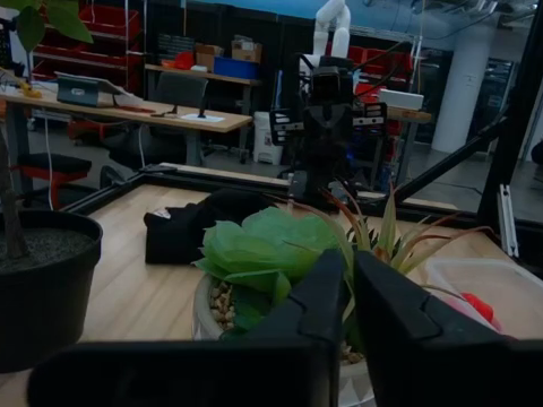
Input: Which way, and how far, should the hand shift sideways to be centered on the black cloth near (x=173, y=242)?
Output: 19.8 centimeters left or so.
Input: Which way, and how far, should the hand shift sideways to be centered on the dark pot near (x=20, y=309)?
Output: 22.4 centimeters left or so.
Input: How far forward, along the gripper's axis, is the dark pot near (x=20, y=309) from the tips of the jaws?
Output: About 12.4 centimeters along the axis.
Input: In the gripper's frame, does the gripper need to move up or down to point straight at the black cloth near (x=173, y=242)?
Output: Shift down.
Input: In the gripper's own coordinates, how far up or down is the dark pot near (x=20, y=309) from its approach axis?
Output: Nudge it 10.3 centimeters down.
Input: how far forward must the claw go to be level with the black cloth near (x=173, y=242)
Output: 33.8 centimeters in the pointing direction.
